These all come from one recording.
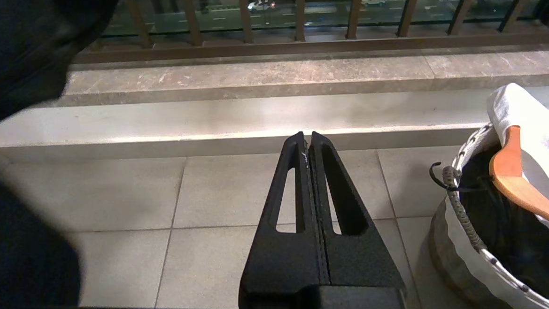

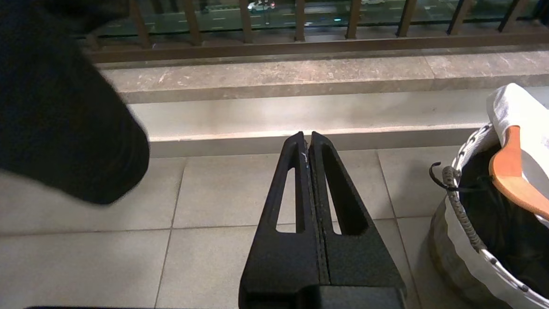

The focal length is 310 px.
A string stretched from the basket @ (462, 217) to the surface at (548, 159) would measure nineteen centimetres.
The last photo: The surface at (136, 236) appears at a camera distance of eighty centimetres.
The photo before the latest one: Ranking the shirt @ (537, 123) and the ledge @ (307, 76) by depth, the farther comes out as the ledge.
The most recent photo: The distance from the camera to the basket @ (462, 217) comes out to forty-five centimetres.
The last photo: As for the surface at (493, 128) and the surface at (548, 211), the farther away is the surface at (493, 128).
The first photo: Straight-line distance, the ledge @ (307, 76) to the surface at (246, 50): sixteen centimetres.
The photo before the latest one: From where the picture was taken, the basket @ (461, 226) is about forty-six centimetres away.
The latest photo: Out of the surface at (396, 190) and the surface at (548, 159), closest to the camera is the surface at (548, 159).
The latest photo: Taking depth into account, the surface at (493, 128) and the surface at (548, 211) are nineteen centimetres apart.
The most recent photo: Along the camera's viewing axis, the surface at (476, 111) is eighty-four centimetres out.
